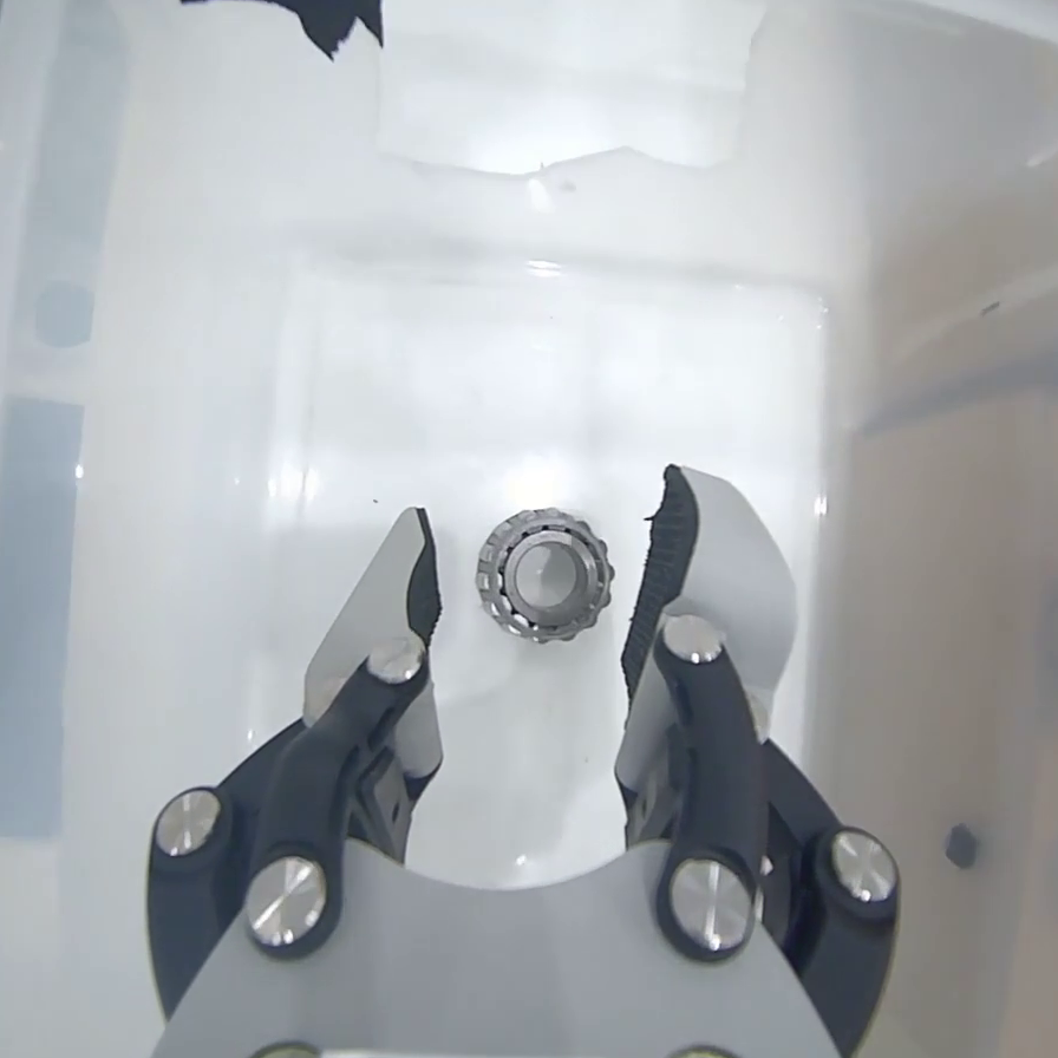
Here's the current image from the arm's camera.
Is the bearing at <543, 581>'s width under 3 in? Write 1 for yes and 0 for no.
1
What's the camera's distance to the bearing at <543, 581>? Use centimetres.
15.6 cm
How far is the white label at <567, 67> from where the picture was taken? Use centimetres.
10.3 cm
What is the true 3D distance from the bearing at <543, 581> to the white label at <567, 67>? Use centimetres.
11.5 cm
